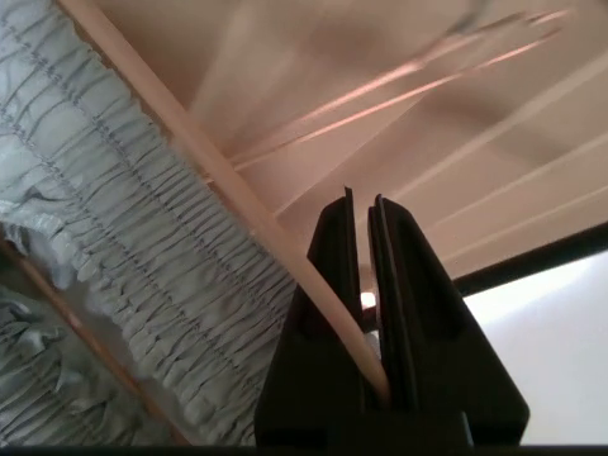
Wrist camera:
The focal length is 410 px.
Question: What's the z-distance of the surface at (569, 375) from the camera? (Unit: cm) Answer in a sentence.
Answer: I'd say 90.9cm.

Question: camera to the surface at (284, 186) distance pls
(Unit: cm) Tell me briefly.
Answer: About 62.2cm.

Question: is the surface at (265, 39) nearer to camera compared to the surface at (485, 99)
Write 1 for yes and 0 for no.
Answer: 1

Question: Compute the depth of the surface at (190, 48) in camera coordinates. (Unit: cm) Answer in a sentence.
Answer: I'd say 36.8cm.

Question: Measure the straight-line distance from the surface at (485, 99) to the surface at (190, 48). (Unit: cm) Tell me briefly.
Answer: 31.5cm

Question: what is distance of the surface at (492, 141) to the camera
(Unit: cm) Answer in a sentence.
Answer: Its depth is about 51.9cm.

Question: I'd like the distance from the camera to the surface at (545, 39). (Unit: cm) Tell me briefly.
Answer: 37.2cm from the camera.

